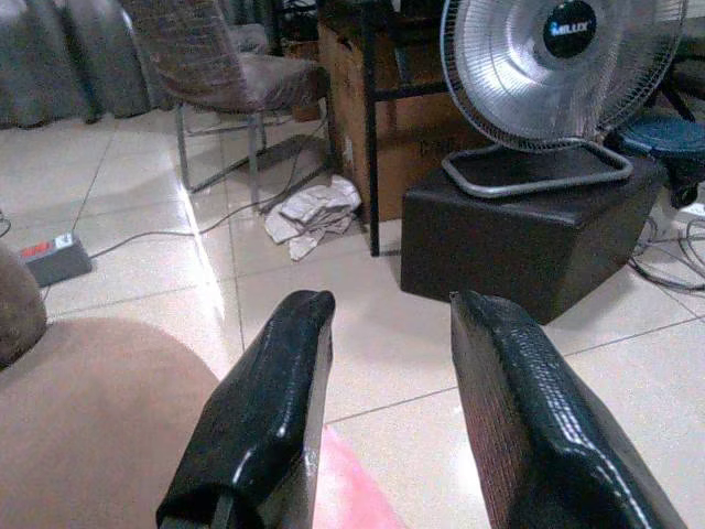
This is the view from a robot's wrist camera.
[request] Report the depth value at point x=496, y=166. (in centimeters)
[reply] Its depth is about 105.5 centimeters.
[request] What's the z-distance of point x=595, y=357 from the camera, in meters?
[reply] Its depth is about 1.005 meters.
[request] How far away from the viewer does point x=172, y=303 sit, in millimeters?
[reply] Looks like 1222 millimeters.
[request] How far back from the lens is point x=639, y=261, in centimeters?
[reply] Around 123.6 centimeters.
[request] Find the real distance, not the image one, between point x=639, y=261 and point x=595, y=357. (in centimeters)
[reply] Around 40.1 centimeters.
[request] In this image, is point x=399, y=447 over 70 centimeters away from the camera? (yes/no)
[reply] Yes.
